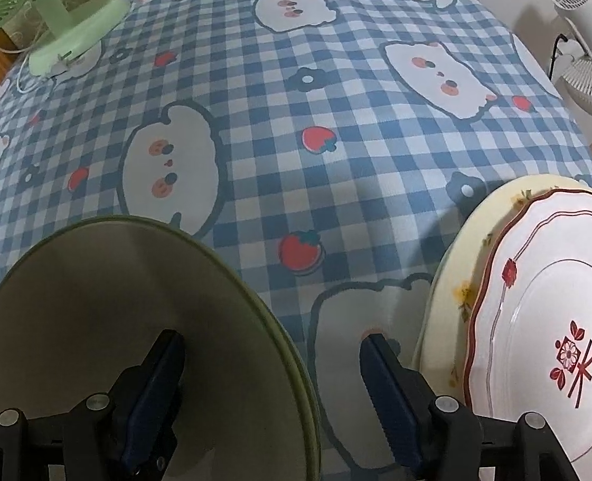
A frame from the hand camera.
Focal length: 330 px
What is the depth value of the surface at 447,27 (mm)? Answer: 259
What is the depth value of the cream plate at pixel 460,263 (mm)? Answer: 128
What is the depth value of the surface at 531,342 (mm)? Answer: 126
What is the depth value of the surface at 28,198 (mm)? Answer: 214
What is the depth value of the surface at 73,321 (mm)? Answer: 107
What is the depth value of the surface at 351,63 (mm)? Answer: 236
Who is nearer to the camera, the surface at 323,173 or the surface at 56,317? Answer: surface at 56,317
The cream plate at pixel 460,263 from the surface at 531,342, distance (mm)? Answer: 62
